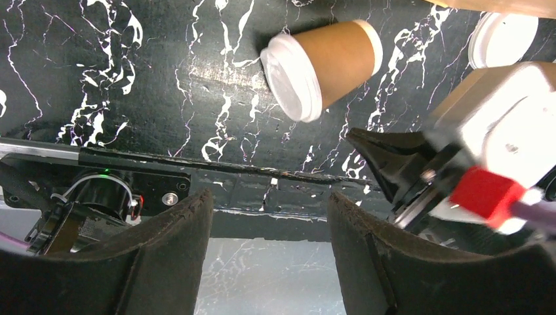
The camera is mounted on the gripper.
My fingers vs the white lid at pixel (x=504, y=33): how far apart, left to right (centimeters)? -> Maybe 29.6 centimeters to the right.
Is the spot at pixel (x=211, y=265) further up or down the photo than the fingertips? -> In the photo, the spot at pixel (x=211, y=265) appears further down.
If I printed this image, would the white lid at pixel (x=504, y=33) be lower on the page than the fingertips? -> No.
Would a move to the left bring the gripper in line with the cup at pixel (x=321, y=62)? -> no
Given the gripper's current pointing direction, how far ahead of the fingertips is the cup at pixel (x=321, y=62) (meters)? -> That'd be 0.146 meters.
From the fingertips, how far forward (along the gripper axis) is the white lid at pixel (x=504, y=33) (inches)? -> 10.6 inches along the approach axis.
